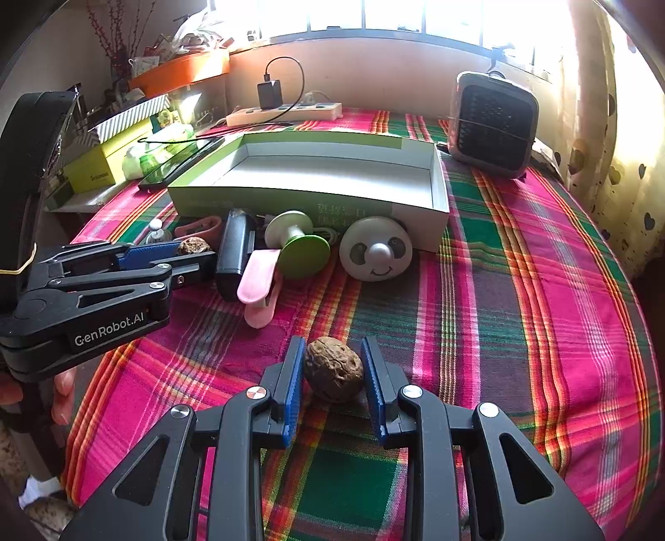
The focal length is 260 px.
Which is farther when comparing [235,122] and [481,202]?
[235,122]

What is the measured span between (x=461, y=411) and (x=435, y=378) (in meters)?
0.05

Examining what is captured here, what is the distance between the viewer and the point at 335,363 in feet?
0.32

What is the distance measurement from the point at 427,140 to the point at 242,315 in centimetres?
38.7

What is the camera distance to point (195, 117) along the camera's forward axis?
0.49m

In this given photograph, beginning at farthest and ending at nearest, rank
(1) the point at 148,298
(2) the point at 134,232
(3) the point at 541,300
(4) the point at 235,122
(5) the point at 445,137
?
(4) the point at 235,122, (5) the point at 445,137, (2) the point at 134,232, (3) the point at 541,300, (1) the point at 148,298

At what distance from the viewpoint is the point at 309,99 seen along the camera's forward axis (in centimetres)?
44.4

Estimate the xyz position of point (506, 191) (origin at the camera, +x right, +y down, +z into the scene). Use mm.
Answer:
(211, -106, 242)

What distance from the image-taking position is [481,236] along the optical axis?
7.27 inches

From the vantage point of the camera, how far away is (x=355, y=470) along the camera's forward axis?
0.292ft

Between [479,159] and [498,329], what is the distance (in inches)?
9.47

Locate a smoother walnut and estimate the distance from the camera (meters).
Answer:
(333, 371), 0.095 meters

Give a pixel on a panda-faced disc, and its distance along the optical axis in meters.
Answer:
(376,252), 0.145 meters

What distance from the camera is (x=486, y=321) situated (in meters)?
0.14

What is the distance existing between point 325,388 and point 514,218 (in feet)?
0.79

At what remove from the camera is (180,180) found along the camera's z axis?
20.6 cm

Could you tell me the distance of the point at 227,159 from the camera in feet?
0.89

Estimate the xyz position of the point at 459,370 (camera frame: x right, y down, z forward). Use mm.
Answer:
(68, 48, 117)

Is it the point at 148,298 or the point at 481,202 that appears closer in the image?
the point at 148,298
